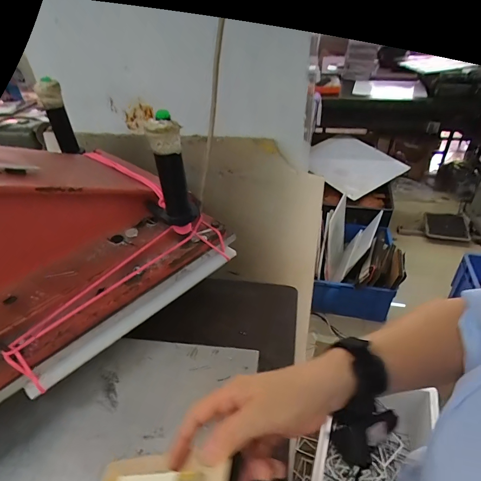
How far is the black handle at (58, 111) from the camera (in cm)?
57.9
